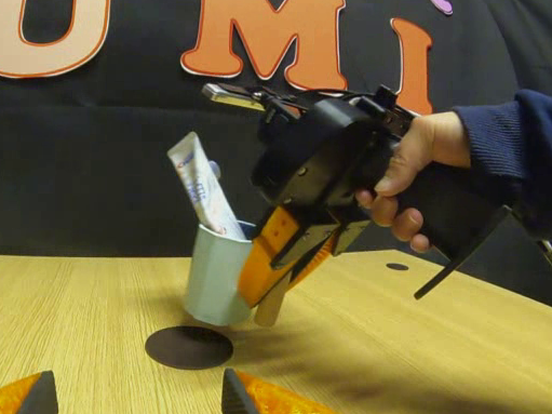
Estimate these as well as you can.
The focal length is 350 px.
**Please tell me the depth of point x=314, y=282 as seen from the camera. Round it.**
26 in

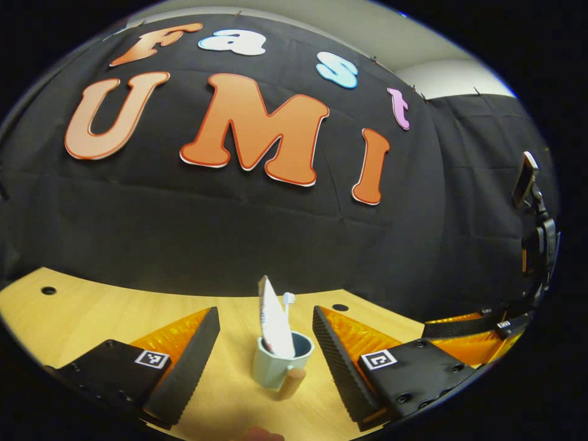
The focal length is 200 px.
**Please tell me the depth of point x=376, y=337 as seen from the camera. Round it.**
4 in

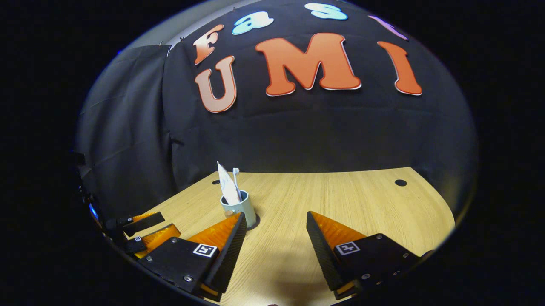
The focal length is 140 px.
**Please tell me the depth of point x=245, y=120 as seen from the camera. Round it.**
21 in

